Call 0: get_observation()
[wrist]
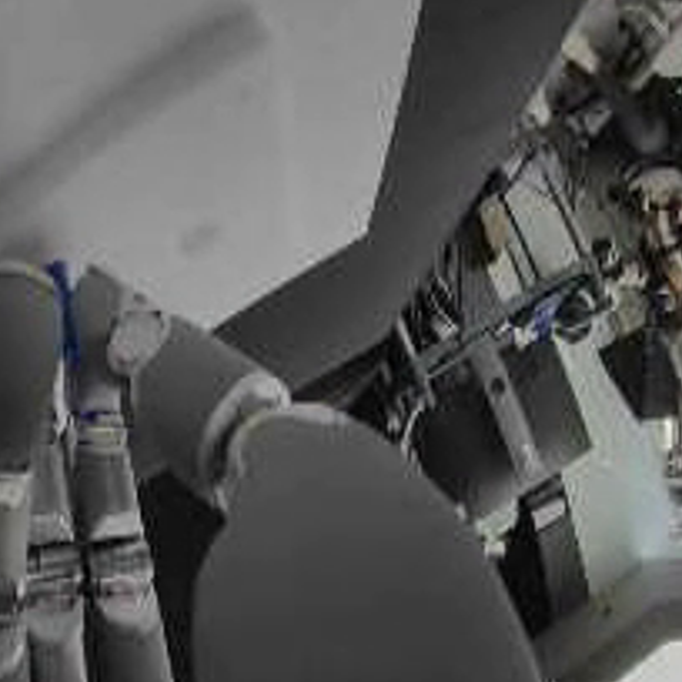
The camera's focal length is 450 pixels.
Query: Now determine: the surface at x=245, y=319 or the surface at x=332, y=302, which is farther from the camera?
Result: surface at x=332, y=302
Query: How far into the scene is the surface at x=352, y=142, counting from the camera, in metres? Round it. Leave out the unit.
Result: 0.17
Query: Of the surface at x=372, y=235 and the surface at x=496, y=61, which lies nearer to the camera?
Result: surface at x=496, y=61
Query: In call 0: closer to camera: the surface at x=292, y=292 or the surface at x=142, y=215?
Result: surface at x=142, y=215
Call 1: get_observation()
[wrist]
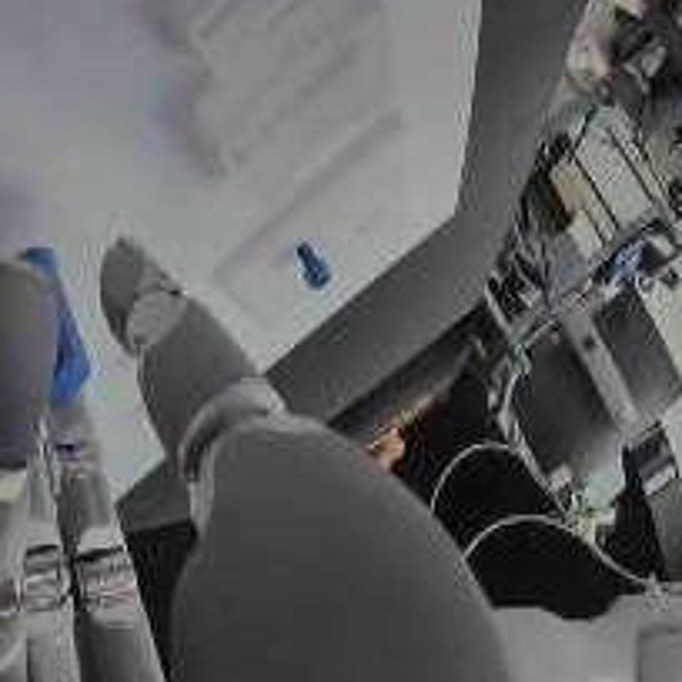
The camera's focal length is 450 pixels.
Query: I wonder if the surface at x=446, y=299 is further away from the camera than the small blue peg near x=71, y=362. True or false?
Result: True
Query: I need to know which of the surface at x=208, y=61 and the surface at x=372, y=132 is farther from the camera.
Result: surface at x=372, y=132
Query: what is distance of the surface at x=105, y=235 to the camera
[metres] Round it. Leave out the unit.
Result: 0.15
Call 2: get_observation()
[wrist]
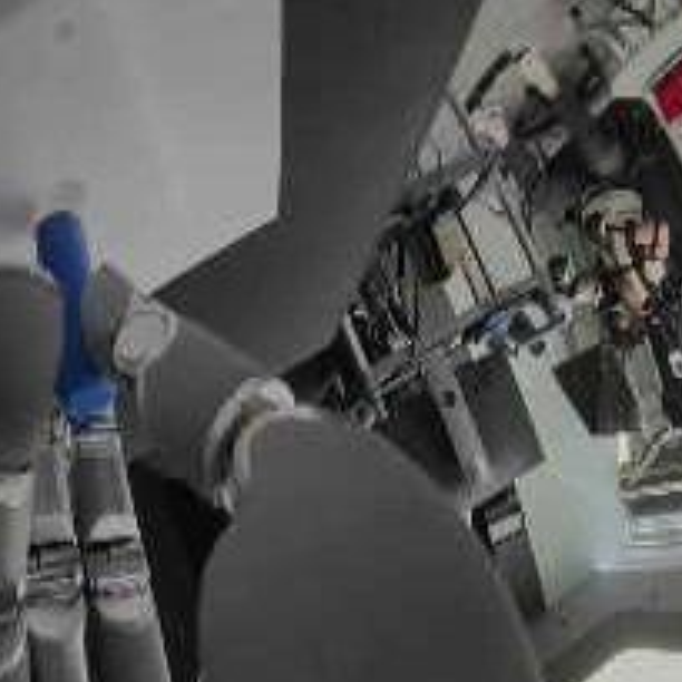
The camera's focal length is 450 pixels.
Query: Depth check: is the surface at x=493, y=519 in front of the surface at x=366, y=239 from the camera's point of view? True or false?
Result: False
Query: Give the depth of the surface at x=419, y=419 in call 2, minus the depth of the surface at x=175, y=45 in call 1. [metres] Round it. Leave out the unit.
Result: 1.30
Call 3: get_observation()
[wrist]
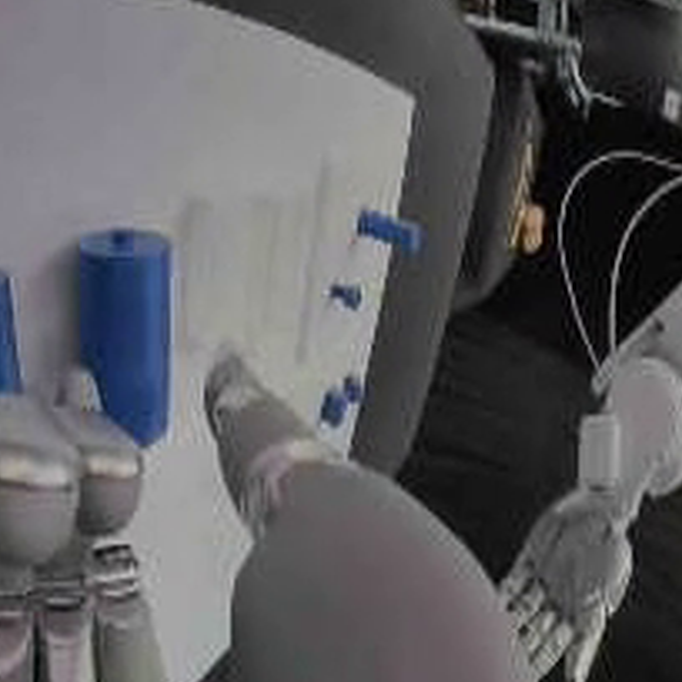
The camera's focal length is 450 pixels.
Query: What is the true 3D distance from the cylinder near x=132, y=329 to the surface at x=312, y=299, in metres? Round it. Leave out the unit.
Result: 0.18
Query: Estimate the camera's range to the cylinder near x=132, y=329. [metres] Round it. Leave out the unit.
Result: 0.13
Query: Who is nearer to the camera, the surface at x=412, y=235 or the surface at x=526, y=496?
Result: surface at x=412, y=235
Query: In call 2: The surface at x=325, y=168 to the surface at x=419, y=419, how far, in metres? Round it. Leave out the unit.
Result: 1.23
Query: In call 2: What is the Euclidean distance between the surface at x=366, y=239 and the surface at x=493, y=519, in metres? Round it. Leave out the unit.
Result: 3.62
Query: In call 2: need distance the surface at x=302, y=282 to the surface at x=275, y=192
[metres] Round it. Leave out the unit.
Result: 0.16
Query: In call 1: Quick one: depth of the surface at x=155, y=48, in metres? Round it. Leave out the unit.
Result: 0.11
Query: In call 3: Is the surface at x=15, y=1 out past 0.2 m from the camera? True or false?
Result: False
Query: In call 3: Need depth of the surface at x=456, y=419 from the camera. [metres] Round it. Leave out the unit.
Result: 1.97
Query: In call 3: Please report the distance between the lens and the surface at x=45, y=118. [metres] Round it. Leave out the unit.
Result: 0.12
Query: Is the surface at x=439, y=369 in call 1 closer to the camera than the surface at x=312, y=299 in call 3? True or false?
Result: False
